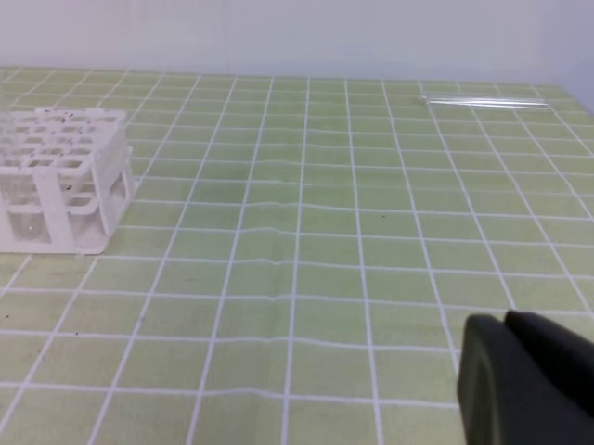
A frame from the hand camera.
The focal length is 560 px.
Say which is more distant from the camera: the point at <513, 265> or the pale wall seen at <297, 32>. the pale wall seen at <297, 32>
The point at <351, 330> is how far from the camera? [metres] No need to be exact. 0.34m
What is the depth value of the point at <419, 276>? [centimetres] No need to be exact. 39cm
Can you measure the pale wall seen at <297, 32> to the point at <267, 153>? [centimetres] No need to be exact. 25cm
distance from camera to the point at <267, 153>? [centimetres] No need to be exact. 55cm
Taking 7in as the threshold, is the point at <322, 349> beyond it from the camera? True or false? true
